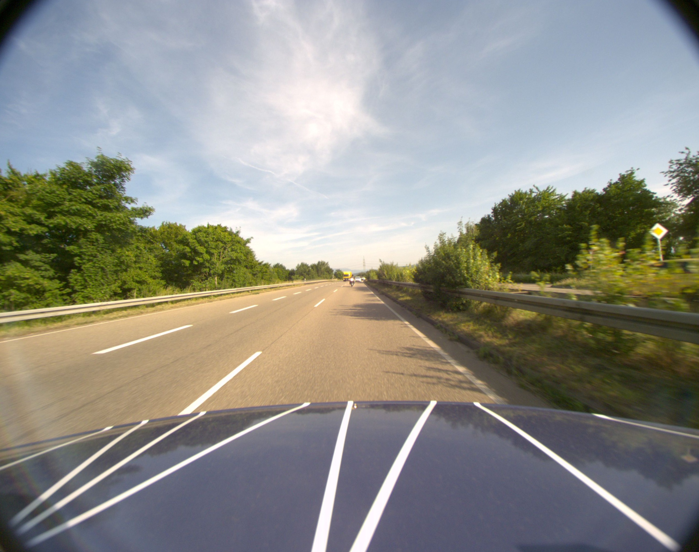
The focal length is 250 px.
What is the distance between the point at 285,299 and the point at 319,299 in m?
2.94

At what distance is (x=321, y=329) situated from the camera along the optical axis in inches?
308

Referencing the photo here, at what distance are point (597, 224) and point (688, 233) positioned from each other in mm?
9262

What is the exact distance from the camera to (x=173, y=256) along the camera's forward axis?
27013 mm

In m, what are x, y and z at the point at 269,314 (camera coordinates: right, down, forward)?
(-3.72, 1.65, 11.23)

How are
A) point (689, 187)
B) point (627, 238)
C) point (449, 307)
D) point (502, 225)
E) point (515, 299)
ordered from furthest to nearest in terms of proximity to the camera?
1. point (502, 225)
2. point (627, 238)
3. point (689, 187)
4. point (449, 307)
5. point (515, 299)

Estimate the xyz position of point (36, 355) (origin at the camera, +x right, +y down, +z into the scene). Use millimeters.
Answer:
(-7587, 1858, 5920)

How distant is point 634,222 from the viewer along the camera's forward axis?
950 inches

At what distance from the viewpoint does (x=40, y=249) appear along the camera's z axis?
11254 millimetres

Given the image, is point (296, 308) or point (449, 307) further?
point (296, 308)

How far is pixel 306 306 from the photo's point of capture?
14008 millimetres

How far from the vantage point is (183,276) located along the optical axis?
91.3 ft

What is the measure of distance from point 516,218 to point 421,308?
3302cm

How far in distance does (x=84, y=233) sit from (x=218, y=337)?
1089 centimetres

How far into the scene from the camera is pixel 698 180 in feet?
72.5

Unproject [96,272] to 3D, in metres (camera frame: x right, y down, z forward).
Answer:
(-11.69, -0.27, 11.29)

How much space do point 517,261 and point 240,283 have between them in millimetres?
37884

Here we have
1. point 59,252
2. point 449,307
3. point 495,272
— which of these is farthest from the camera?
point 59,252

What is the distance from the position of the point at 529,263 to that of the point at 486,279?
107 feet

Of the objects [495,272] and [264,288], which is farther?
[264,288]

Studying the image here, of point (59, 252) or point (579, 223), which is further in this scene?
point (579, 223)

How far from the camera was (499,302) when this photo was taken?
214 inches

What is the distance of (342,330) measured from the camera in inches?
297
